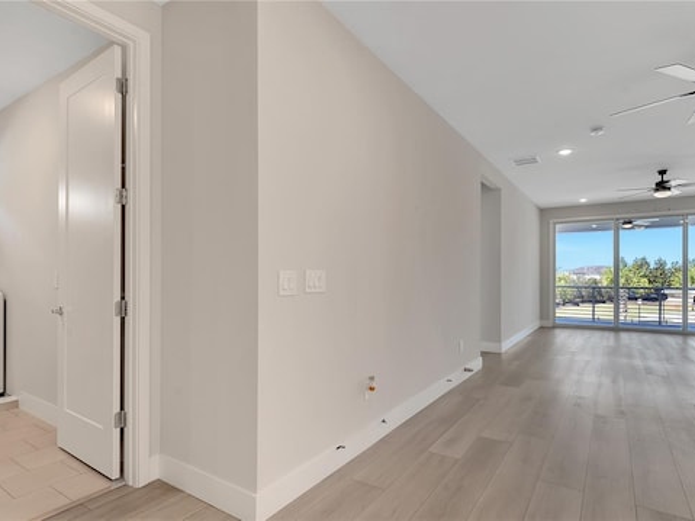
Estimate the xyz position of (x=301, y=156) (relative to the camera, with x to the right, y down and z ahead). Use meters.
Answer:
(-0.25, -0.58, 2.33)

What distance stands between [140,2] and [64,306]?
195cm

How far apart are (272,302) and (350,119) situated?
1.36m

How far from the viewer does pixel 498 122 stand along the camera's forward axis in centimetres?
417

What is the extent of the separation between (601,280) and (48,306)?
9.55 metres

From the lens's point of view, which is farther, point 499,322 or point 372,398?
point 499,322

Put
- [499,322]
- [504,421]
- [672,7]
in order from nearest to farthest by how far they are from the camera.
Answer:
[672,7]
[504,421]
[499,322]

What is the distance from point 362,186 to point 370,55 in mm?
967

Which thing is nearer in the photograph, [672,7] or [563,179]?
[672,7]

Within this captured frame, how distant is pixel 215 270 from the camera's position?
7.24 feet

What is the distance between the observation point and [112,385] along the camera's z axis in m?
2.45

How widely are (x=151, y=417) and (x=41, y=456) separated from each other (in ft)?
3.35

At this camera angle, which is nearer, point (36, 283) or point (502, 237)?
point (36, 283)

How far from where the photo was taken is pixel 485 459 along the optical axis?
261 centimetres

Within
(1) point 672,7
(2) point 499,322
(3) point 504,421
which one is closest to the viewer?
(1) point 672,7

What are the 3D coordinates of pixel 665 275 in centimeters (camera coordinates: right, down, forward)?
(652, 30, 811)

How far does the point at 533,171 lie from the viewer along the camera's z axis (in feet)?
19.9

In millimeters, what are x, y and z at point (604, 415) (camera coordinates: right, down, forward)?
(2142, 1292, 3320)

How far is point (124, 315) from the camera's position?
2.44 m

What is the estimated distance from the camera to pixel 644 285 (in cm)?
831

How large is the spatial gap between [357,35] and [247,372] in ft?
7.38

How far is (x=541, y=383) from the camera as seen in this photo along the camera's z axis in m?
4.31

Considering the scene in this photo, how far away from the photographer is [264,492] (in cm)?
206
